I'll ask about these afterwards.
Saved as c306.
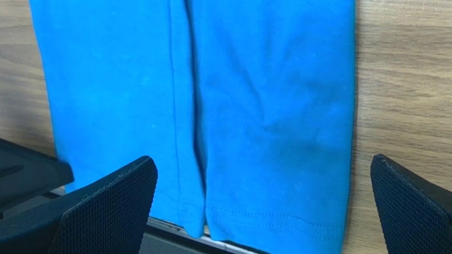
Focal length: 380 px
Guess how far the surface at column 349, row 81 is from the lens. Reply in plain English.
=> It's 18.0 centimeters away.
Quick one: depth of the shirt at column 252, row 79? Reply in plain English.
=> Roughly 20.8 centimeters.
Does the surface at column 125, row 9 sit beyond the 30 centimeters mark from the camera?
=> No.
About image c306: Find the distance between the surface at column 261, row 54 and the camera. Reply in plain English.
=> It's 20.0 centimeters away.
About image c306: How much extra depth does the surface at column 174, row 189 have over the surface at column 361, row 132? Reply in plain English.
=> About 6.9 centimeters.
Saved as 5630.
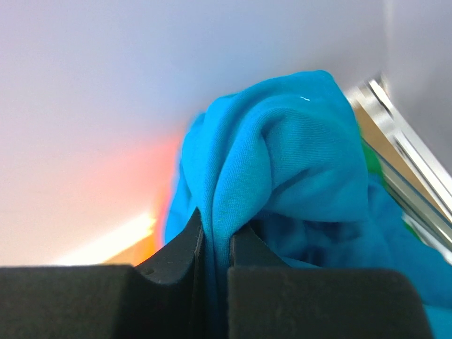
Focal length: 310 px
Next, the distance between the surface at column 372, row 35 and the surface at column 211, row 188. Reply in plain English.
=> 27.0 centimeters
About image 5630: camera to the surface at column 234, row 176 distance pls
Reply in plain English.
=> Looks like 10.8 centimeters.
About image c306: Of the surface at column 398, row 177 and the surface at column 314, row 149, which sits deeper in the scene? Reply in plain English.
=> That would be the surface at column 314, row 149.
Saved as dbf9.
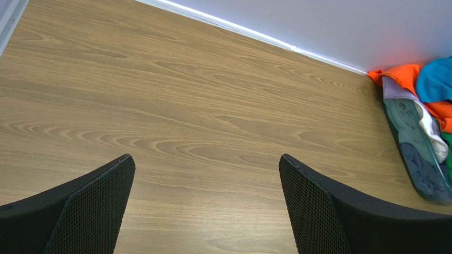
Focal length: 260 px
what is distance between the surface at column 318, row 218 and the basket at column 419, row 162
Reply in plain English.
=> Approximately 68.5 centimeters.
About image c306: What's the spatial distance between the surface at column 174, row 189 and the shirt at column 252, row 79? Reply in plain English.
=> It comes to 9.5 centimeters.
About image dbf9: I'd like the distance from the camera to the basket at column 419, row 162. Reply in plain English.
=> About 62.9 centimeters.
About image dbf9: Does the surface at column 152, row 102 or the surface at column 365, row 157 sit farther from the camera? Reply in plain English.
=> The surface at column 365, row 157.
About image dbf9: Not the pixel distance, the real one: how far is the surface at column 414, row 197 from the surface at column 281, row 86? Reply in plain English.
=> Straight line: 41.9 centimeters.
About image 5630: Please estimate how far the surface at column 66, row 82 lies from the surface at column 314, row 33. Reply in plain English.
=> The distance is about 21.1 centimeters.
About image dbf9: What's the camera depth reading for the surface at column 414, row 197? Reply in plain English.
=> That's 63.3 centimeters.
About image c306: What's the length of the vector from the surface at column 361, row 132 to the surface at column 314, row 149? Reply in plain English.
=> Roughly 2.7 centimeters.
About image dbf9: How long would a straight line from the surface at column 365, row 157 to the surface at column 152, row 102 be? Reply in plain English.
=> ~50.2 centimeters
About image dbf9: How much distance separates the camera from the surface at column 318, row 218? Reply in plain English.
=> Depth: 9.5 centimeters.
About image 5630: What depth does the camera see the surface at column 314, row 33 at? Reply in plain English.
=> Depth: 27.3 centimeters.
